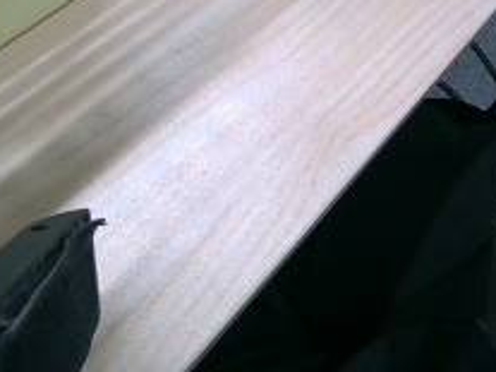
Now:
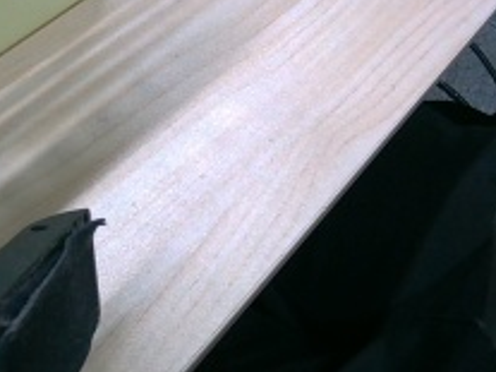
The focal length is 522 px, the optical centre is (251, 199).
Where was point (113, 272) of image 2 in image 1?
[114, 269]
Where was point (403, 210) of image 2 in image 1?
[404, 208]
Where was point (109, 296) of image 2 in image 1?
[109, 293]
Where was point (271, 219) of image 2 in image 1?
[274, 216]
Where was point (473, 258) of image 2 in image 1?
[474, 256]
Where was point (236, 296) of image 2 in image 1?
[237, 293]
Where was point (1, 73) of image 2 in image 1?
[0, 67]
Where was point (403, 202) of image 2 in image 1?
[404, 200]
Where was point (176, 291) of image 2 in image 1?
[177, 288]
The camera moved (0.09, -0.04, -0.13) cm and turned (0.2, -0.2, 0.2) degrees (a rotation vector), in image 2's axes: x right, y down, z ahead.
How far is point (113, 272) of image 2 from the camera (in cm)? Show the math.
Match in image 1: (114, 269)
Lens distortion: small
With the camera's turn undone = (114, 269) rotated by (-0.2, 0.2, -0.2) degrees = (116, 271)
Shift in x = 116 - 113 = 3 px, too small to triangulate
Depth: about 11.7 cm
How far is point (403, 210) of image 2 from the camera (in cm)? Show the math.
Match in image 1: (404, 208)
Lens distortion: small
With the camera's turn undone = (404, 208) rotated by (-0.2, 0.2, -0.2) degrees = (406, 209)
Shift in x = 406 - 403 = 3 px, too small to triangulate
Depth: about 26.9 cm
